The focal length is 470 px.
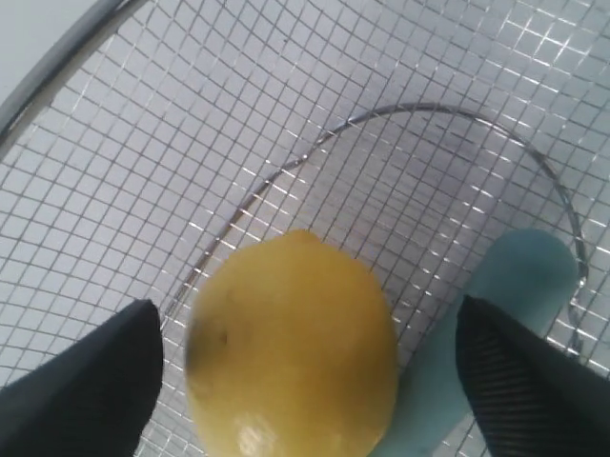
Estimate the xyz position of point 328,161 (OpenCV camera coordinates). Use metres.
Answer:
(0.009, -0.016, 0.160)

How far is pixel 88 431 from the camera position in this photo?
83mm

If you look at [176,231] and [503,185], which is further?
[176,231]

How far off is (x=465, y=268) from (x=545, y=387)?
67 millimetres

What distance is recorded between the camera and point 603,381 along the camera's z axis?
0.080 m

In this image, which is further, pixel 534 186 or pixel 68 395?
pixel 534 186

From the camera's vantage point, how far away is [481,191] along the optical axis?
146 millimetres

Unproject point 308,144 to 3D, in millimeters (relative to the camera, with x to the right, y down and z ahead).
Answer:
(2, -22, 165)

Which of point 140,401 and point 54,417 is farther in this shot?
point 140,401

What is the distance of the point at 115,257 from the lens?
173 millimetres

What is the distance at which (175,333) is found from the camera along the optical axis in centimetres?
17.2

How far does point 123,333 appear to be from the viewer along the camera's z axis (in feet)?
0.319

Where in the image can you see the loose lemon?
(292, 347)

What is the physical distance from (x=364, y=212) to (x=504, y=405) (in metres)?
0.072

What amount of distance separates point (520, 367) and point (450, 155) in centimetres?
7.6

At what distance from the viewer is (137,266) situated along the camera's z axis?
0.170 metres

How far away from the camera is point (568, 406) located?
7.4cm

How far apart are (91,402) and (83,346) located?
1.2 centimetres
